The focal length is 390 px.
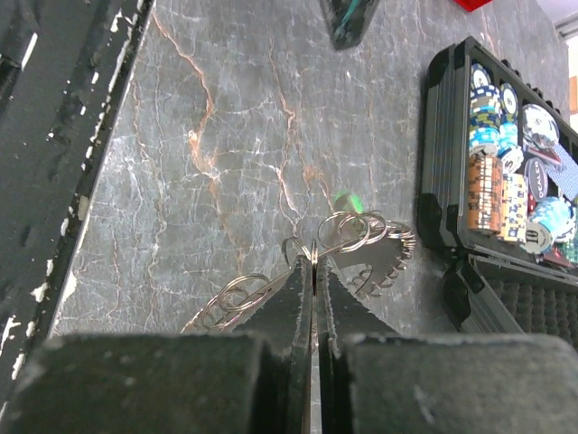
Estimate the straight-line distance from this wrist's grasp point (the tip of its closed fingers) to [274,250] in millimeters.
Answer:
129

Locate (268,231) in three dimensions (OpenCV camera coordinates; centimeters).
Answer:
(-1.4, 1.0, 27.6)

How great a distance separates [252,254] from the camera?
0.27 metres

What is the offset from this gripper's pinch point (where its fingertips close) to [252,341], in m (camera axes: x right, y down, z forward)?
(-0.014, -0.006, -0.114)

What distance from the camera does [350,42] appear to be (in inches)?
6.81

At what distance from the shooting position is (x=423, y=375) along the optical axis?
0.03 metres

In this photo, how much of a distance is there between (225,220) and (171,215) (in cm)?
3.5

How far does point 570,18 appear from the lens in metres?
0.73

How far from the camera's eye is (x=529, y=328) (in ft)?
1.13

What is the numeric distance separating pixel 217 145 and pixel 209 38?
0.07 meters

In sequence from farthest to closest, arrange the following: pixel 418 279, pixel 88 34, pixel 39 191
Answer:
1. pixel 418 279
2. pixel 88 34
3. pixel 39 191

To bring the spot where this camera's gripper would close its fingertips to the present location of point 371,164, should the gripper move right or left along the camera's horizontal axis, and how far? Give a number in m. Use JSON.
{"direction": "right", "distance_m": 0.064}

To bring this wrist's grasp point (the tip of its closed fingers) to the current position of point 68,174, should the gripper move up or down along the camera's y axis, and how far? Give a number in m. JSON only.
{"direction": "up", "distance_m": 0.039}

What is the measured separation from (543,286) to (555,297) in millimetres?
46

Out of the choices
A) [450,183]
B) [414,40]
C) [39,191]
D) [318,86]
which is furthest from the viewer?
[414,40]

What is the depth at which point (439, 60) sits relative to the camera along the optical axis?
1.255ft

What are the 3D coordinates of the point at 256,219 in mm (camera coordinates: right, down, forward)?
(-22, 2, 271)

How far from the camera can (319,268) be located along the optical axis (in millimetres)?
126

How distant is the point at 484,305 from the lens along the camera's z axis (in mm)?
294

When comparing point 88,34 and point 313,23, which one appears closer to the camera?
point 88,34

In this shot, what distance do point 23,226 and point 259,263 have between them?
0.13 metres

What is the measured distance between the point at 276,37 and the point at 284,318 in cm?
26.5

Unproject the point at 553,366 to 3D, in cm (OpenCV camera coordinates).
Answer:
(2.2, 1.2, 3.0)

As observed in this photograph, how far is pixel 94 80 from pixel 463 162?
11.34 inches

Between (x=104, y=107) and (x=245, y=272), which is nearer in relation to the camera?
(x=104, y=107)

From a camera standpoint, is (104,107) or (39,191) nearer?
(39,191)

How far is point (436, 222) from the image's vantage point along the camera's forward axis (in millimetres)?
344
